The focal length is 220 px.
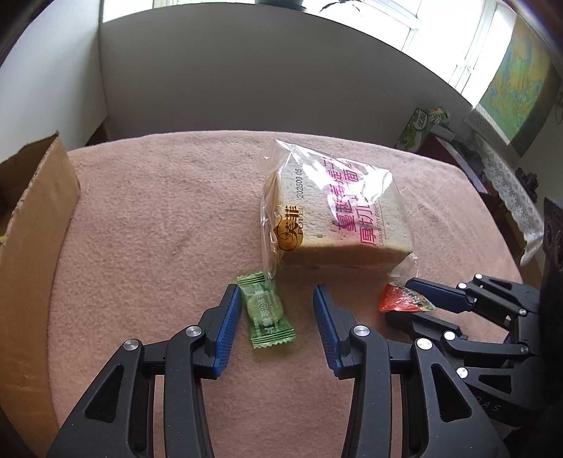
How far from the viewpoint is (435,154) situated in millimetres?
628

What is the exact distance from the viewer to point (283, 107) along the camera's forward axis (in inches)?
23.98

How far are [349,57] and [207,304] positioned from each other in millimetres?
733

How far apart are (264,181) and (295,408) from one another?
0.171 m

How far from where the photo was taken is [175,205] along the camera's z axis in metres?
0.152

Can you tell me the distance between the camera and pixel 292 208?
0.120m

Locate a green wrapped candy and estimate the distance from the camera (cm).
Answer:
[266, 310], 11.8 cm

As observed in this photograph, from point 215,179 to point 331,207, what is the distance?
0.101 metres

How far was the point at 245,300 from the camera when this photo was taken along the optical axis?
12.2 cm

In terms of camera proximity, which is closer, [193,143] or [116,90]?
[193,143]

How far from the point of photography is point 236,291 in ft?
0.368

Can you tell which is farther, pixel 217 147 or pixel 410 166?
pixel 410 166

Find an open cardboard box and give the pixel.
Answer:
(32, 254)

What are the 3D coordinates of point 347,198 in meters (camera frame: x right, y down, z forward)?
(0.046, -0.023, 0.137)

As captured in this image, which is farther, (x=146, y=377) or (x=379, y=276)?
(x=379, y=276)

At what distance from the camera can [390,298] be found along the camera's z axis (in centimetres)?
12.9

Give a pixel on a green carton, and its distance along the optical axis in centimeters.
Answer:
[422, 127], 64.5 centimeters

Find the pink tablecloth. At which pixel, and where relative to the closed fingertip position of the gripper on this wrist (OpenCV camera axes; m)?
[158, 218], offset (-0.087, -0.046, 0.012)

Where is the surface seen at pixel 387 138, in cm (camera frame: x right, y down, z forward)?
(47.5, -40.7, 77.9)

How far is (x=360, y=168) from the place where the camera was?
0.160 m

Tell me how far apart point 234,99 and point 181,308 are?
629 millimetres
